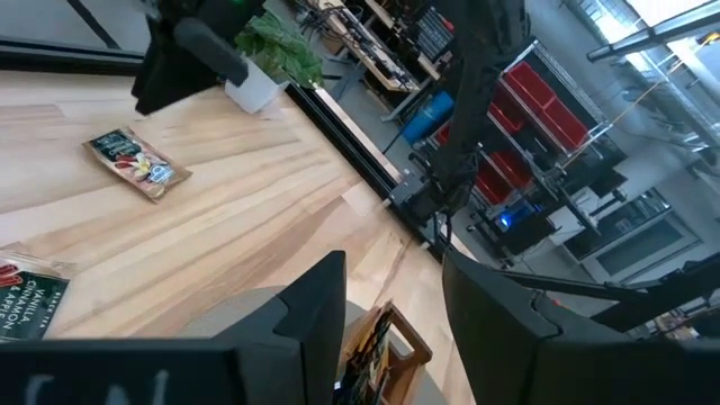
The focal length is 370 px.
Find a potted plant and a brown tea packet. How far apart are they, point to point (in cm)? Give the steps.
Potted plant: pixel (281, 60), depth ≈ 48.6 cm
Brown tea packet: pixel (126, 153), depth ≈ 33.2 cm
Offset in the image plane ≈ 18.3 cm
Depth offset = 48.6 − 33.2 = 15.4 cm
Total distance = √(offset in the image plane² + depth offset²) = √(18.3² + 15.4²) = 23.9 cm
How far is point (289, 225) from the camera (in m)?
0.44
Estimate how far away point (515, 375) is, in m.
0.07
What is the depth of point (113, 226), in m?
0.28
